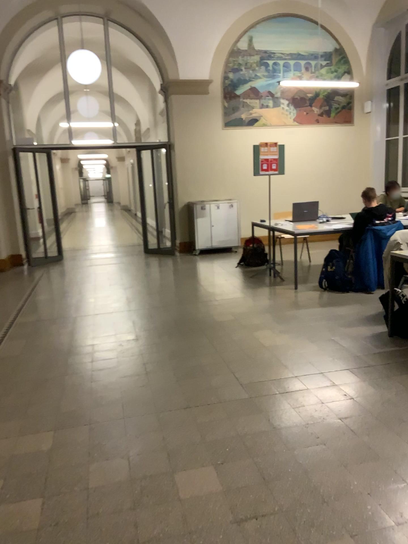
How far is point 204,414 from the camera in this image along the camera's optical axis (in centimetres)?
271

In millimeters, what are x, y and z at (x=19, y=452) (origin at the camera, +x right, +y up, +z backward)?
(-980, -994, -2426)

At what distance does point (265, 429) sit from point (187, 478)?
0.57 metres

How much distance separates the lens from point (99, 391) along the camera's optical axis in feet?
10.1

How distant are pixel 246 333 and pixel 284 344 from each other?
1.37ft

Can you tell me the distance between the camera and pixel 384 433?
2400mm

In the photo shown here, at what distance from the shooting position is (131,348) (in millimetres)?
3842

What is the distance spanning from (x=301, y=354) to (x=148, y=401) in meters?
1.29

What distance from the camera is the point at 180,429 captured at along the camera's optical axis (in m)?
2.56

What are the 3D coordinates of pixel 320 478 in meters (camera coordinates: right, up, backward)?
(0.54, -0.97, -2.08)

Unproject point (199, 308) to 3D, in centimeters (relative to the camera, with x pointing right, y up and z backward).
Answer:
(-4, -45, -486)

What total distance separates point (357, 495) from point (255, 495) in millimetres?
438

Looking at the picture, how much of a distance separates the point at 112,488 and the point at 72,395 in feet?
3.52

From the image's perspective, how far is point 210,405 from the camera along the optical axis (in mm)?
2811

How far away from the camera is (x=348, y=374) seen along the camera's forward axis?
10.3 feet

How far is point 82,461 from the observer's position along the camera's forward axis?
2.32m

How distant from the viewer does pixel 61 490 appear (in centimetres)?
210
